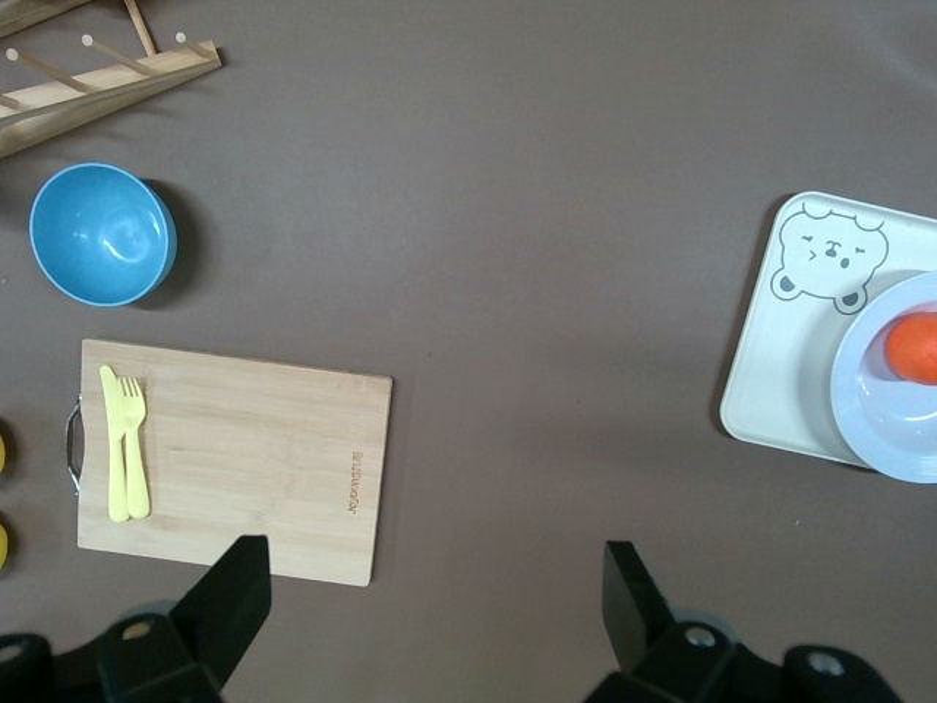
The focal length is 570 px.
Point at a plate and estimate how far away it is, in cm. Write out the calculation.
Position in the image: (883, 410)
Endpoints: (883, 293), (883, 473)
Apparent size = 473 - 293 = 180 px
Actual size ≈ 19.1 cm
Distance from the camera = focal length * actual size / apparent size = 570 * 19.1 / 180 = 60.5 cm
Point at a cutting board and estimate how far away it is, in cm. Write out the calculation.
Position in the image: (261, 447)
Endpoints: (85, 444), (379, 482)
Apparent size = sqrt((379 - 85)^2 + (482 - 444)^2) = 296 px
Actual size ≈ 32.3 cm
Distance from the camera = focal length * actual size / apparent size = 570 * 32.3 / 296 = 62.2 cm
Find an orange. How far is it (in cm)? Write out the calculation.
Position in the image: (912, 337)
Endpoints: (910, 314), (910, 380)
Apparent size = 380 - 314 = 66 px
Actual size ≈ 6.7 cm
Distance from the camera = focal length * actual size / apparent size = 570 * 6.7 / 66 = 57.9 cm
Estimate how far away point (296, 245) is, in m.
0.593
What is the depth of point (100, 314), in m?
0.605
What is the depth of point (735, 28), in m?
0.559
